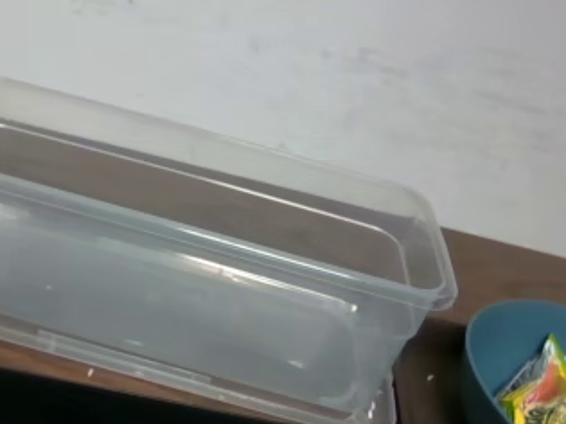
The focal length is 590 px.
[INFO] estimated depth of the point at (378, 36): 56.6 cm
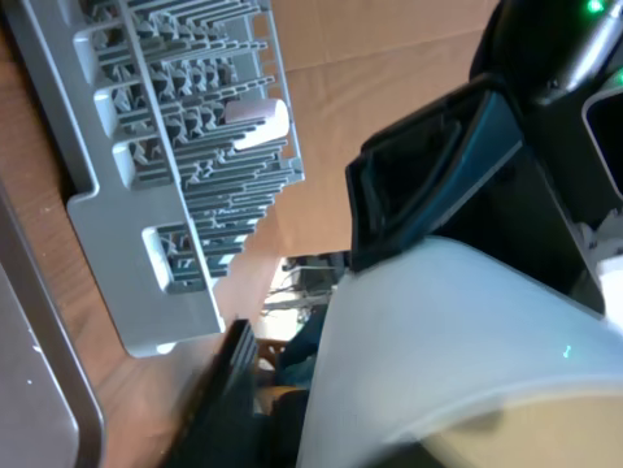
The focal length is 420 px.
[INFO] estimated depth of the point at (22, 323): 28.4 cm
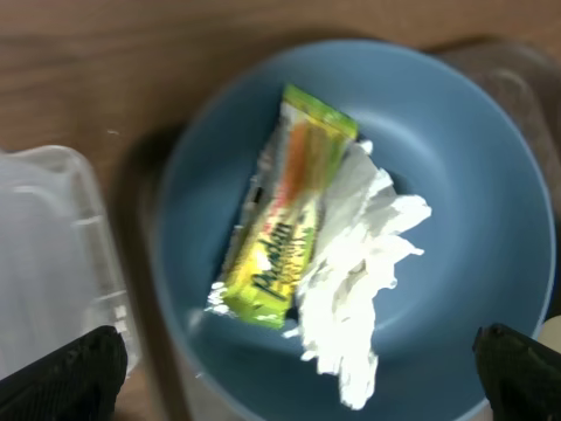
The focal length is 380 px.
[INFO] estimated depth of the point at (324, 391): 20.2 cm
